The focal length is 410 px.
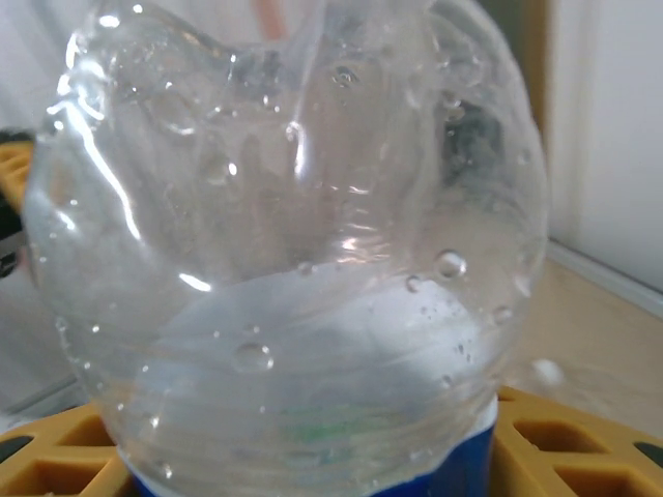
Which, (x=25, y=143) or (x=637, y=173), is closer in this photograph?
(x=25, y=143)

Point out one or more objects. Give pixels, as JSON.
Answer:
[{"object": "close clear mass", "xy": [290, 259]}]

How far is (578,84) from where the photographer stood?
0.61 m

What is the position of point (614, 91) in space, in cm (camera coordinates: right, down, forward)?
(39.8, -21.5, 56.3)

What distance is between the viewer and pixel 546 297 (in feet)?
2.03

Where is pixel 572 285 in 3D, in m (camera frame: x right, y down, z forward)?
(0.376, 0.061, 0.627)

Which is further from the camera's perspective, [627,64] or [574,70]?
[574,70]

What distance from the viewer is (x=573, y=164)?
680 millimetres

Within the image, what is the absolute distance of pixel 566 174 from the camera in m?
0.70

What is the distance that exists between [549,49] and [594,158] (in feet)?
0.60

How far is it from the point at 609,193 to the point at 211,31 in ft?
2.23

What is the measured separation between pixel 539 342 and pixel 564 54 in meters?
0.43

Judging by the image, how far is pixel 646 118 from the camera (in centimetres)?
54.3

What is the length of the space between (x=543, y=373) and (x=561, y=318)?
135 millimetres

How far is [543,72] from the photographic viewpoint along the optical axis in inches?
25.39

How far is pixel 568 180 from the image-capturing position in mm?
704

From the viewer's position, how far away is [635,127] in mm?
561

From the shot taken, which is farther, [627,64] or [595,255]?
[595,255]
